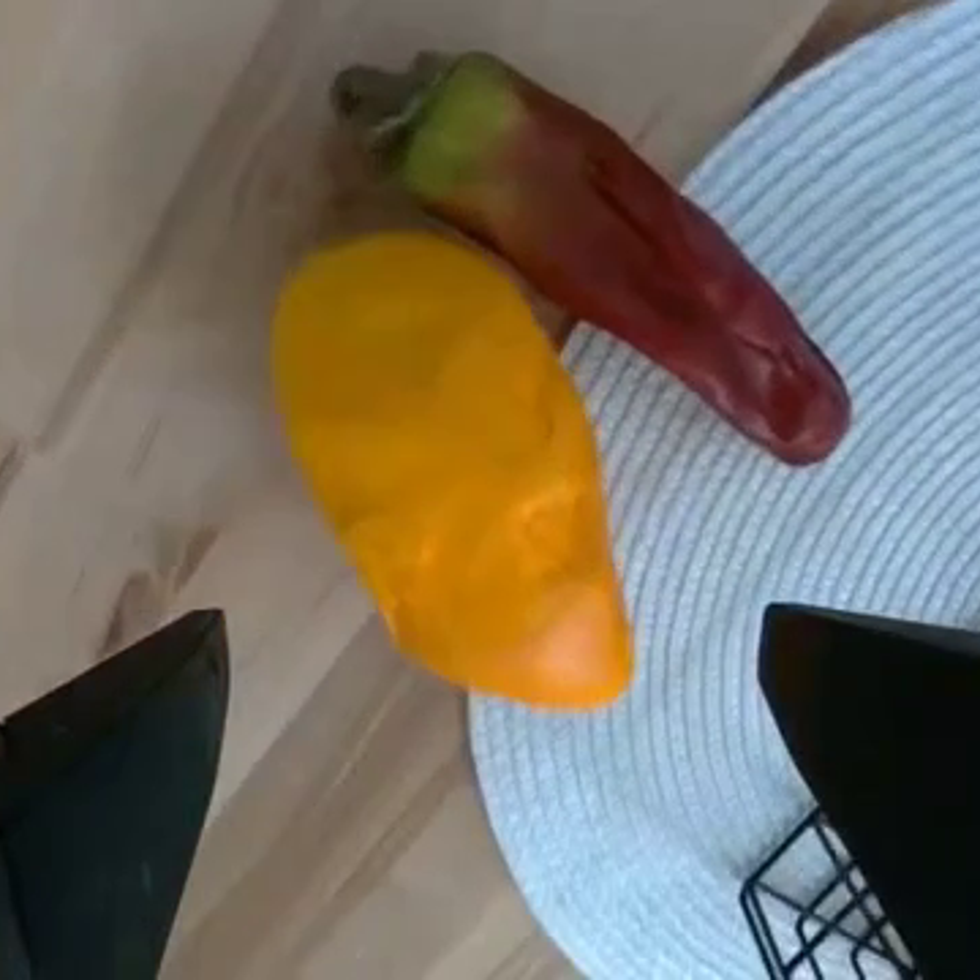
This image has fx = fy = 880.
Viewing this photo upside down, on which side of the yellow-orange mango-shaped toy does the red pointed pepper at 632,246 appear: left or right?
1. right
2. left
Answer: 2
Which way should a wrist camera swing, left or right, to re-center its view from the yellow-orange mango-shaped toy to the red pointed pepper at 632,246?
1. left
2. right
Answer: 2
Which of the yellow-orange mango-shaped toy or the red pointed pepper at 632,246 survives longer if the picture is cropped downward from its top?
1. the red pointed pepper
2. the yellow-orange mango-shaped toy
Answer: 2
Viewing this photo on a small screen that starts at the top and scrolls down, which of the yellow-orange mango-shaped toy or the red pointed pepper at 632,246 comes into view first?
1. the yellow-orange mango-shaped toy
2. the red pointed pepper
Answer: 2
